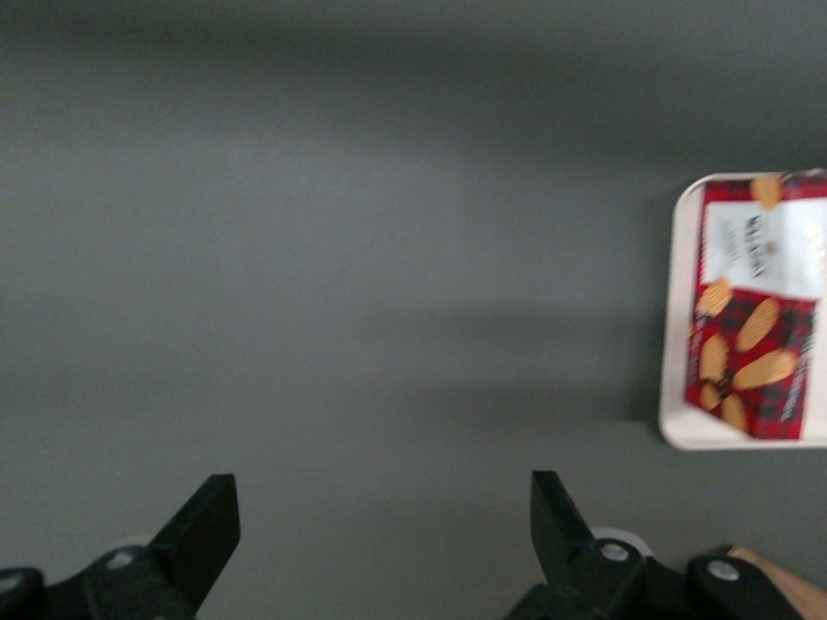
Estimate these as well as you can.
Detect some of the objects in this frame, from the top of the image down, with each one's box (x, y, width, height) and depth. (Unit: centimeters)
1. white tray: [659, 173, 168, 278], 50.2 cm
2. red snack packet: [684, 174, 143, 266], 40.3 cm

